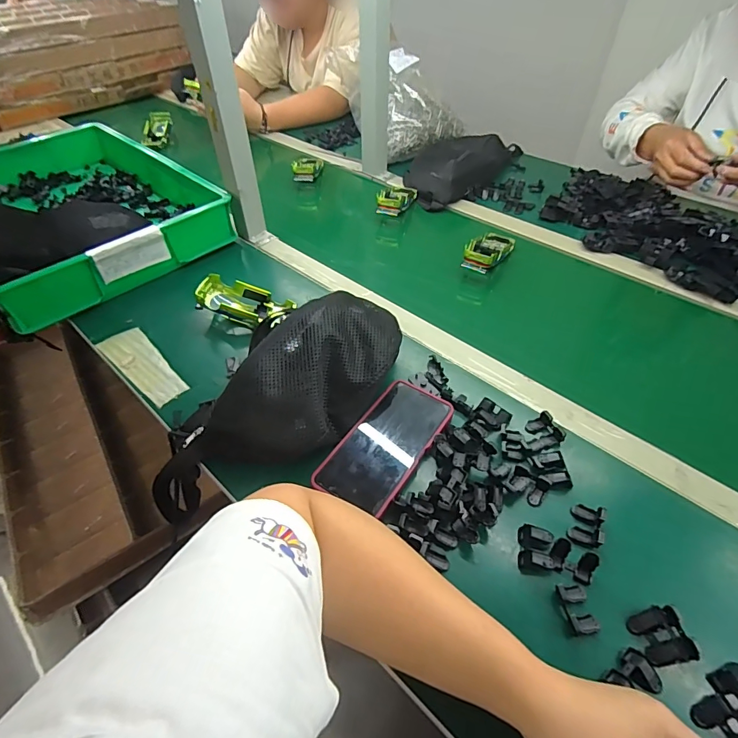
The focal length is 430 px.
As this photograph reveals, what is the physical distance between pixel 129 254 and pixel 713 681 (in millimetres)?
789

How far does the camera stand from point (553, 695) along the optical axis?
0.864 ft

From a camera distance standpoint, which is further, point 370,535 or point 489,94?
point 489,94

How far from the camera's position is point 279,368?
43.4 cm

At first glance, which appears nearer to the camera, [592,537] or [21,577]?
[592,537]

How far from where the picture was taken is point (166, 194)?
85.6 cm

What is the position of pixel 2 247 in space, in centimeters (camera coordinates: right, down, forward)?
(-51.1, -16.9, 59.5)

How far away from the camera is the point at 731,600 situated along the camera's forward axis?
352 millimetres

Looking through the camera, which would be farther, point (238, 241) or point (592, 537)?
point (238, 241)

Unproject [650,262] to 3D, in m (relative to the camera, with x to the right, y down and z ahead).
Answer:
(0.441, -0.168, 0.669)

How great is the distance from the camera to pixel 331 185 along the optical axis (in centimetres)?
119.8

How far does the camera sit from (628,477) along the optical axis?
17.04 inches

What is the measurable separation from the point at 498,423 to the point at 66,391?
81.8 centimetres

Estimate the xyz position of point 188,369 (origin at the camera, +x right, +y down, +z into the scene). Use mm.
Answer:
(-233, 0, 549)

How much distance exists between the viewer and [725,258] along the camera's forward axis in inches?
25.17

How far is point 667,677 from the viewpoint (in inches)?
12.66

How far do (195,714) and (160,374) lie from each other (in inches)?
18.26

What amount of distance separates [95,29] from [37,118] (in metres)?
0.292

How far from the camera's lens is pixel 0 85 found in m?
1.083

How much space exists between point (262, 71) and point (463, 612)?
146.2 centimetres

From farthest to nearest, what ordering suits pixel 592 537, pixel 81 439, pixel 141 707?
pixel 81 439, pixel 592 537, pixel 141 707

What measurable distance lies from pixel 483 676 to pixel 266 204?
120.7 centimetres

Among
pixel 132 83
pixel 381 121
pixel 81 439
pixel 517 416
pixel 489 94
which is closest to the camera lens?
pixel 517 416
